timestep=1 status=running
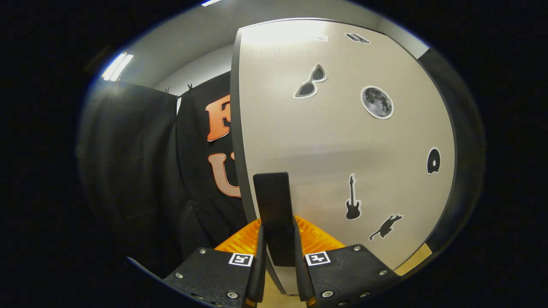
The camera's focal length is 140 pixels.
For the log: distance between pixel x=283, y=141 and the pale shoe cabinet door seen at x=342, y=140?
approx. 5.9 centimetres

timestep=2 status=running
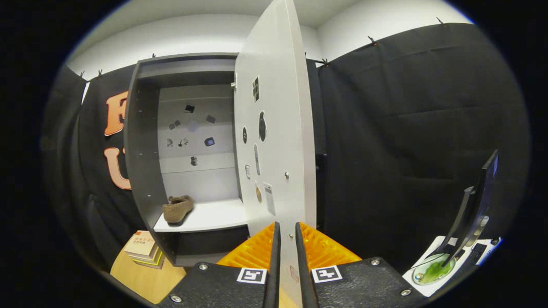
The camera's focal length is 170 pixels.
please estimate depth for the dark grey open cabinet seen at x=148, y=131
approx. 50.8 centimetres

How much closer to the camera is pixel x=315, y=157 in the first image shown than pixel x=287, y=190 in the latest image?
5.4 centimetres

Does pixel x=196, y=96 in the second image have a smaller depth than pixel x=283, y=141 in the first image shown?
no

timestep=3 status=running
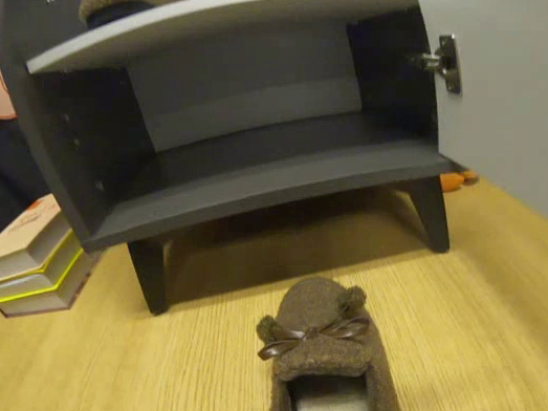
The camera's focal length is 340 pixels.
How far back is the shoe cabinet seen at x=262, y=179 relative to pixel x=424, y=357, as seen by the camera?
approx. 8.4 centimetres

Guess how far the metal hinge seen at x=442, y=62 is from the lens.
approx. 24.9 centimetres

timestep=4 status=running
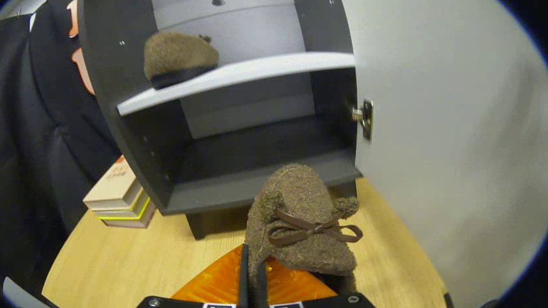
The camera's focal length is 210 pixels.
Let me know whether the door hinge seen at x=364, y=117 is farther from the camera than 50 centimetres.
no

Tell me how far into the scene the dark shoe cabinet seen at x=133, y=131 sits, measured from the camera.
approx. 26.2 centimetres

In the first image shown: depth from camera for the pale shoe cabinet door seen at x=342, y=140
approx. 12.7 centimetres

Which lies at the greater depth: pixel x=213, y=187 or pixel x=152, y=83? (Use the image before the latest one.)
pixel x=152, y=83

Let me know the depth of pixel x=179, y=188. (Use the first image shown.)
approx. 82.7 centimetres

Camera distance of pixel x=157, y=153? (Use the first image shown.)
approx. 74.1 centimetres

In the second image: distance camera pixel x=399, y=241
approx. 64.4 centimetres

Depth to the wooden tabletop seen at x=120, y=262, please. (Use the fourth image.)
approx. 31.8 centimetres

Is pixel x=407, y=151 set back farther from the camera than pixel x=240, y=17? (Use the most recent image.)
no

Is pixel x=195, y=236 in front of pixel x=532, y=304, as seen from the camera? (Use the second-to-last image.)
no

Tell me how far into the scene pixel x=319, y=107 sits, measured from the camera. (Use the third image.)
approx. 52.6 centimetres

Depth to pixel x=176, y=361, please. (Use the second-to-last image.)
approx. 26.1 centimetres

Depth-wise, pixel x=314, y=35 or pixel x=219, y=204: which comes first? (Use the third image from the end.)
pixel x=219, y=204

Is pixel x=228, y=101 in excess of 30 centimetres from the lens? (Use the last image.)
yes

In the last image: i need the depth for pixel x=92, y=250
approx. 34.1 centimetres

